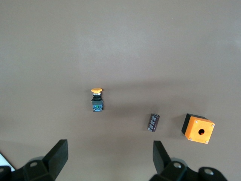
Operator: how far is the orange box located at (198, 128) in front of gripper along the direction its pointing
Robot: 31.6 centimeters
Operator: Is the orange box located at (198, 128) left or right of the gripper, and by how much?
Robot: Right: 27.6 centimeters
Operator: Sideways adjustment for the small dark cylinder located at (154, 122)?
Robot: Right: 13.2 centimeters
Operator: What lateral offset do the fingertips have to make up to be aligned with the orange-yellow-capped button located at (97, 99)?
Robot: Left: 7.2 centimeters
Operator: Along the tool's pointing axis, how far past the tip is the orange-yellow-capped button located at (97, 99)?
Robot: 35.2 centimeters
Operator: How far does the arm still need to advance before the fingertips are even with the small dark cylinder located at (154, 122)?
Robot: 35.1 centimeters
